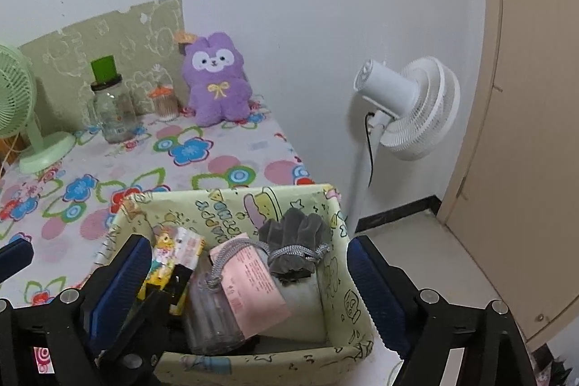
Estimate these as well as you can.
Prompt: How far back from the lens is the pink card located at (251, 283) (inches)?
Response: approximately 7.9 in

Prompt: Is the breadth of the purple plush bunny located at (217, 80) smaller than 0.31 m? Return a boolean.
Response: true

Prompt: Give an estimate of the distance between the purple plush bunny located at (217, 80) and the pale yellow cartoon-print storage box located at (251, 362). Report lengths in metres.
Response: approximately 0.519 m

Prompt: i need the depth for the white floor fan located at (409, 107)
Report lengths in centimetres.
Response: approximately 59.2 cm

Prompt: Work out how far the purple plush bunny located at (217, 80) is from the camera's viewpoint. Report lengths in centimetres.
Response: approximately 55.5 cm

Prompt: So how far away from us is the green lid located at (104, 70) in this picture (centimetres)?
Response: approximately 48.7 cm

